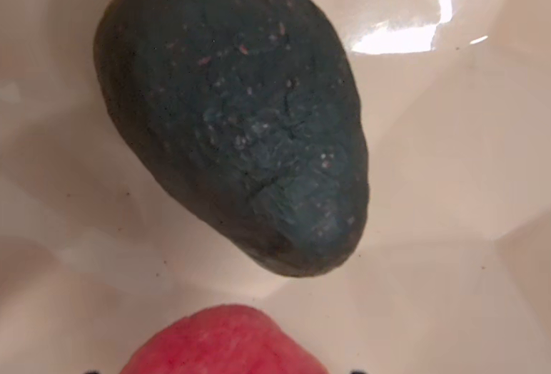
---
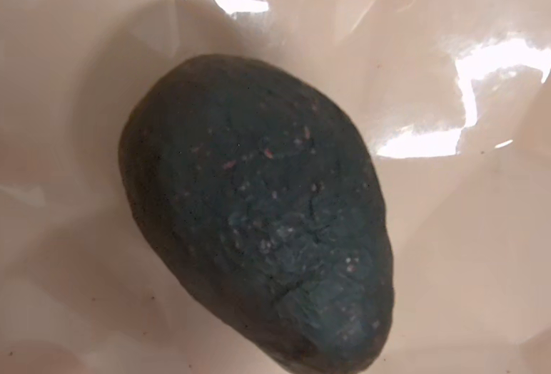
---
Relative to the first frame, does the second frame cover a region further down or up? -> up
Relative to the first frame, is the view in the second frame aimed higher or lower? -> higher
